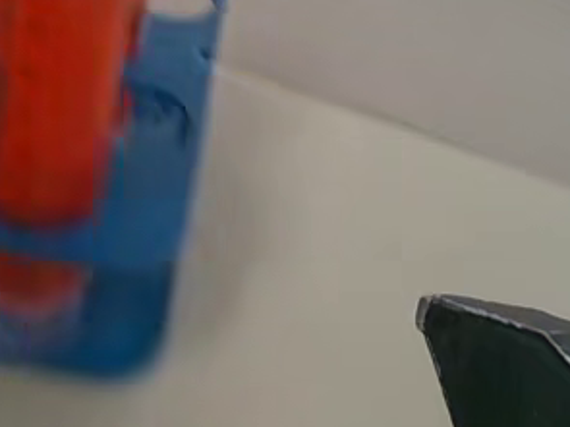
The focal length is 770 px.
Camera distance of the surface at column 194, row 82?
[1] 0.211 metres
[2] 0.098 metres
[1]
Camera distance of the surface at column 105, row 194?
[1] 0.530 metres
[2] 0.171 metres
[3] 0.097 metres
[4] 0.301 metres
[2]
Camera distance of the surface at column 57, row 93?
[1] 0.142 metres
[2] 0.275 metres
[1]
